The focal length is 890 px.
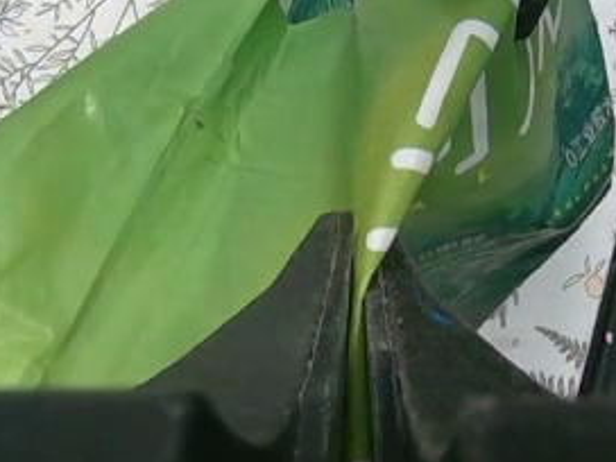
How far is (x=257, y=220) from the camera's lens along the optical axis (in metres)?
0.151

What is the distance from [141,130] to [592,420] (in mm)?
130

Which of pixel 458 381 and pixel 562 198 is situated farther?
pixel 562 198

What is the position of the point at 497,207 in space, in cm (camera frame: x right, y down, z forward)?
(3.7, -0.5, 17.1)

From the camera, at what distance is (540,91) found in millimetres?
165

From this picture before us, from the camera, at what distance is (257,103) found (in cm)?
16.7

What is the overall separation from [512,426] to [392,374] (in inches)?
1.99

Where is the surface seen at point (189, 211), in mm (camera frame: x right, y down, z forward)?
(-20, -4, 153)

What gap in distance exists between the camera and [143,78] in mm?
160

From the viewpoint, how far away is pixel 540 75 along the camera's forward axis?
0.164 m

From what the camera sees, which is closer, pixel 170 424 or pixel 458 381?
pixel 170 424

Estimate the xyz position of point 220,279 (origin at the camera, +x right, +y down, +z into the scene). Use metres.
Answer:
(-0.014, 0.008, 0.146)

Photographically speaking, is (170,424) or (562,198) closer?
(170,424)

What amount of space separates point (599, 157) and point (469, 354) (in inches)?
5.34

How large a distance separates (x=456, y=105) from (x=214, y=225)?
4.9cm

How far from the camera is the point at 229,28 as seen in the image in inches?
6.68

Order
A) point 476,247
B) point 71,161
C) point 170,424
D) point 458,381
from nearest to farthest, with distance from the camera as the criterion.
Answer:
point 170,424 < point 458,381 < point 71,161 < point 476,247

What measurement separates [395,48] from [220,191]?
4.1 centimetres

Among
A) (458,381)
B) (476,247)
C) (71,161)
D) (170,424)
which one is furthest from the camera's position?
(476,247)

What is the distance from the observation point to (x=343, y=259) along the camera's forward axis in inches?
4.70

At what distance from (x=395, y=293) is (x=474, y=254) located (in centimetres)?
8.1

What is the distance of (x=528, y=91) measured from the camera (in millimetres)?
159

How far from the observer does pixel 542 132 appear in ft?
0.560
